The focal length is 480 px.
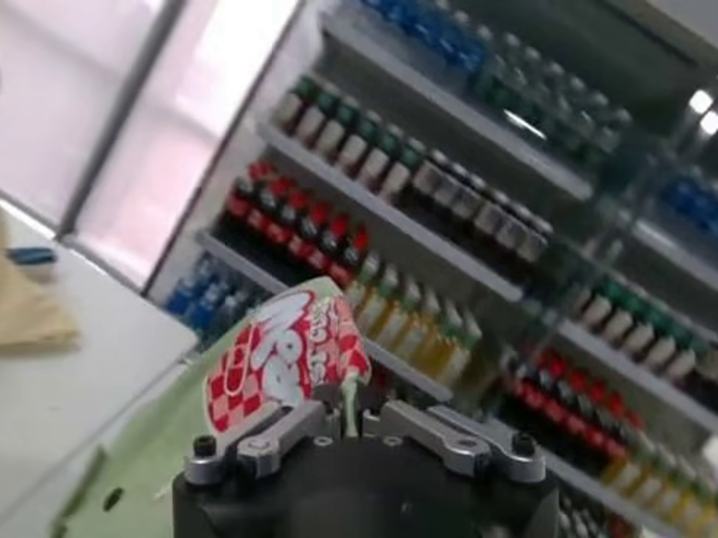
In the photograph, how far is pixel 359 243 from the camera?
143.2 cm

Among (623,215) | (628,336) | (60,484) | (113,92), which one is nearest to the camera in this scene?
(60,484)

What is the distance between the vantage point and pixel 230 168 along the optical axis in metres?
1.376

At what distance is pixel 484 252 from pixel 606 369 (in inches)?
27.47

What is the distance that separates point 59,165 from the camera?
204.5 centimetres

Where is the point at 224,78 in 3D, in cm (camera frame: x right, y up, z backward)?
(-56.3, 79.2, -197.3)

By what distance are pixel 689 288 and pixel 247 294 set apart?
1445 mm

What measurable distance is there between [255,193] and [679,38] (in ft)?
4.009

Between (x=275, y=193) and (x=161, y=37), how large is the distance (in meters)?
1.058

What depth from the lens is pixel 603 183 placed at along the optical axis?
4.533ft

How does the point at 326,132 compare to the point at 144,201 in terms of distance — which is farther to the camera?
the point at 144,201

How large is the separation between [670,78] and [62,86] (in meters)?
2.238

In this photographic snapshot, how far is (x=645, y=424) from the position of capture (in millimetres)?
1815

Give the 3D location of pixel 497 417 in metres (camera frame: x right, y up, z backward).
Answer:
(0.414, -0.447, -1.483)

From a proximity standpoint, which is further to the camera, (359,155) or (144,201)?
(144,201)

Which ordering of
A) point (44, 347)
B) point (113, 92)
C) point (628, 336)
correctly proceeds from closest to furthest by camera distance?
point (44, 347) < point (628, 336) < point (113, 92)

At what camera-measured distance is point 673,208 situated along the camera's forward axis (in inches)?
57.15

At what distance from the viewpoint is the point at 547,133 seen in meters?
1.410

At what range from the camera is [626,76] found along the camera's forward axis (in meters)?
1.444

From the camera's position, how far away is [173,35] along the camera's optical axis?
1947mm

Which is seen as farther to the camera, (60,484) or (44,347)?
(44,347)

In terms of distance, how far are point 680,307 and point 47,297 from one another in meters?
1.851

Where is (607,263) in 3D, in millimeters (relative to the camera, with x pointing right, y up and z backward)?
(629, 12, -1281)
